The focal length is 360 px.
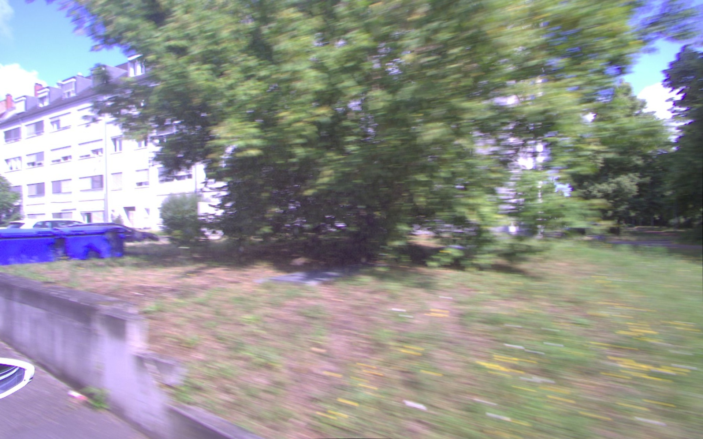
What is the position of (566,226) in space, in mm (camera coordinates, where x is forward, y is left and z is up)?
(4444, -2651, -1)

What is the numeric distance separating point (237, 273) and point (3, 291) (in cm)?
268

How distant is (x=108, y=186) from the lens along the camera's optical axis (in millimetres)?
31820

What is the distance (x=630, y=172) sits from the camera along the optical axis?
101ft

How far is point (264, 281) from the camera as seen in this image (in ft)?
14.4

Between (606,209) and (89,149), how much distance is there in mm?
46007

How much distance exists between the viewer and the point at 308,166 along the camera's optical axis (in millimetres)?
5144

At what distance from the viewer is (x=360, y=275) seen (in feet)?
16.1

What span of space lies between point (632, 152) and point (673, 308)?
2187 millimetres

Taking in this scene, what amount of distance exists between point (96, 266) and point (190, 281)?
273cm

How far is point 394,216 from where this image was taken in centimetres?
643

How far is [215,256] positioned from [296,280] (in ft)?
11.8

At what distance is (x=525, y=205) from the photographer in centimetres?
521

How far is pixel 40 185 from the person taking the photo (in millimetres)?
38121

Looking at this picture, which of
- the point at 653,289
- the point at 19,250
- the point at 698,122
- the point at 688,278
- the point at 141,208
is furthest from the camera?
the point at 141,208

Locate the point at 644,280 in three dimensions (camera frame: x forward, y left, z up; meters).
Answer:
(5.50, -4.47, -0.80)

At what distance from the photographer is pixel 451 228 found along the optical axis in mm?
5526

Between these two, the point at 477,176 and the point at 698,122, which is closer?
the point at 477,176

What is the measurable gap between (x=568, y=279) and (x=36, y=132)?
50.4 metres

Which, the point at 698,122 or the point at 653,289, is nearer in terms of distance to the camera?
the point at 653,289

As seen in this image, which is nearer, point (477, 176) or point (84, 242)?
point (477, 176)

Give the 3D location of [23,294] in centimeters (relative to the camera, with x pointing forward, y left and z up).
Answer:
(386, 353, -70)

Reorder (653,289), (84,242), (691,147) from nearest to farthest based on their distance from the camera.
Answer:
(653,289) < (84,242) < (691,147)
